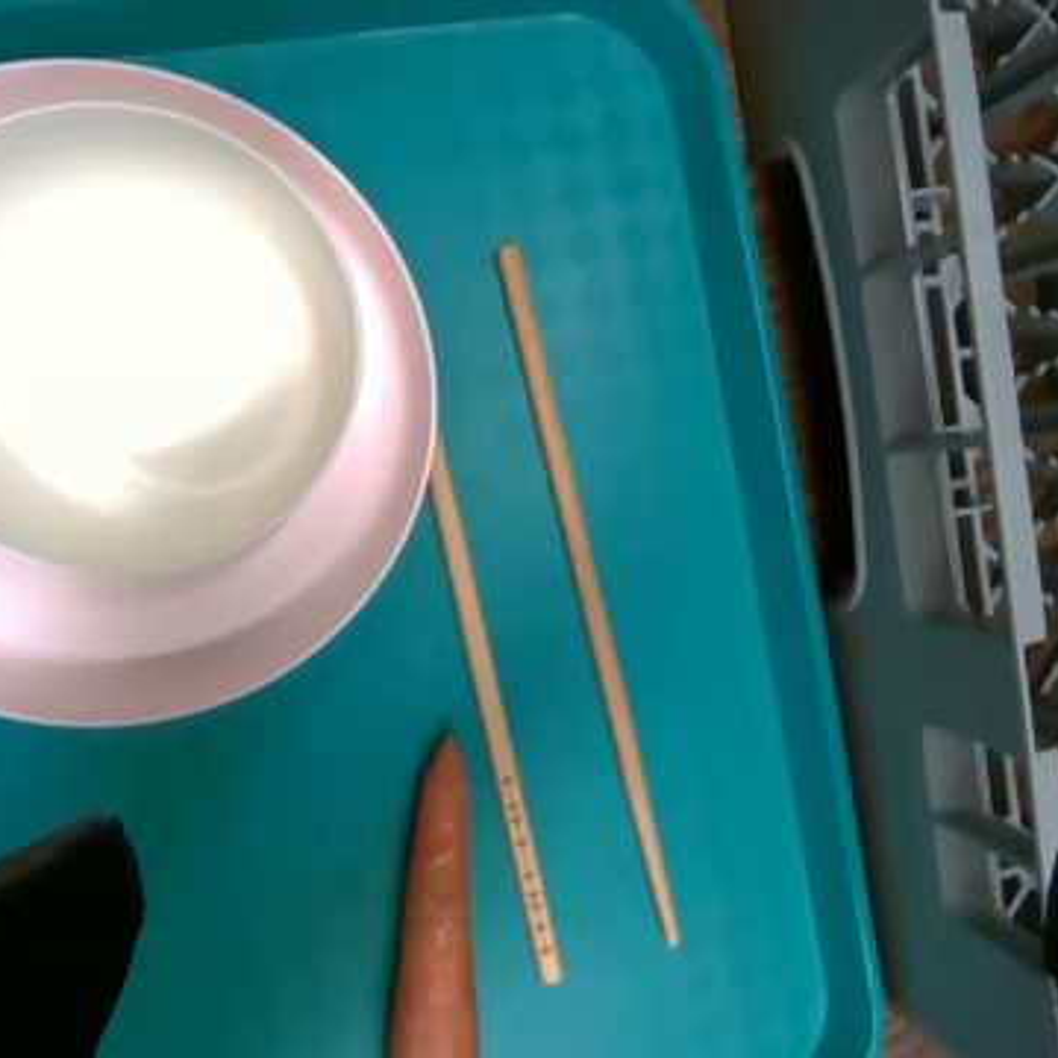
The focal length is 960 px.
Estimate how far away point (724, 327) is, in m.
0.321
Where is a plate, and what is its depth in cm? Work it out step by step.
Position in the image: (54, 645)
Edge pixels: (76, 63), (76, 724)
Apparent size = 724 − 63 = 661 px
Actual size ≈ 18.4 cm
Distance from the camera = focal length × actual size / apparent size = 960 × 18.4 / 661 = 26.7 cm
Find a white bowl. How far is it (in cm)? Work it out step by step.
Position in the image: (107, 312)
Edge pixels: (4, 545), (212, 130)
Apparent size = √((212 − 4)² + (545 − 130)²) = 464 px
Actual size ≈ 13.5 cm
Distance from the camera = focal length × actual size / apparent size = 960 × 13.5 / 464 = 27.9 cm
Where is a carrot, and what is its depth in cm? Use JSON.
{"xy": [433, 1012], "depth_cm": 28.9}
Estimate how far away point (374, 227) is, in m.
0.279
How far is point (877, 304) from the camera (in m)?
0.279
